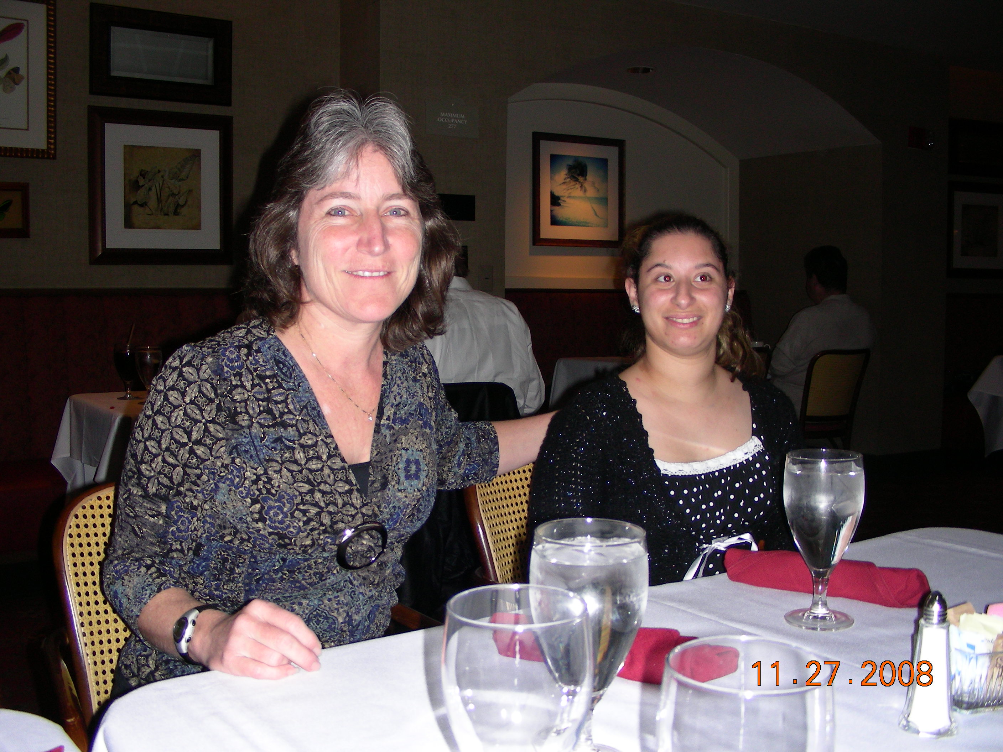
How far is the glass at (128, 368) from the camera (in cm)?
342.8
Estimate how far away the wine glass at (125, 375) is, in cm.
342.8
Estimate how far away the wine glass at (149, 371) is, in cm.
332.5
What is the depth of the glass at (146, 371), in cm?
332.5
